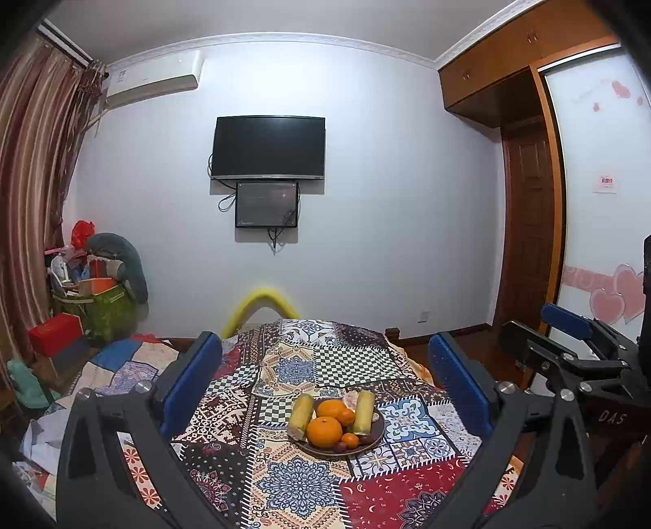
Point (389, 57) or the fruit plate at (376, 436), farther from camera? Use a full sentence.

Of the pair point (389, 57) and the fruit plate at (376, 436), the one farther out is point (389, 57).

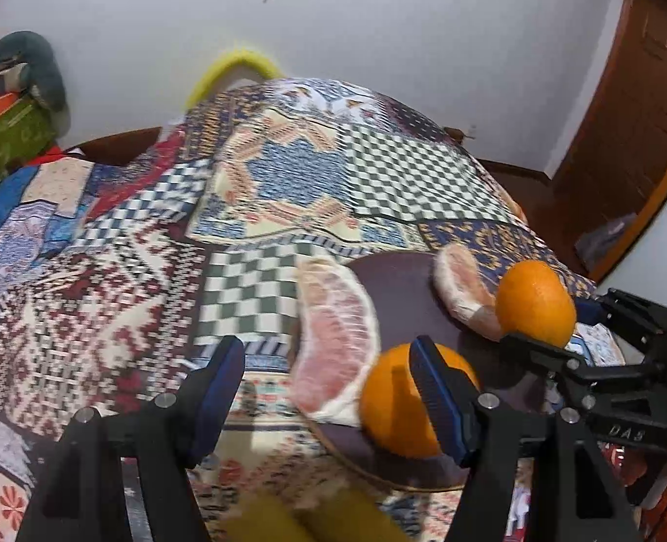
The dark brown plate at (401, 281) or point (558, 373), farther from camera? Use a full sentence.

Of the pair the dark brown plate at (401, 281) and point (558, 373), the one farther out is the dark brown plate at (401, 281).

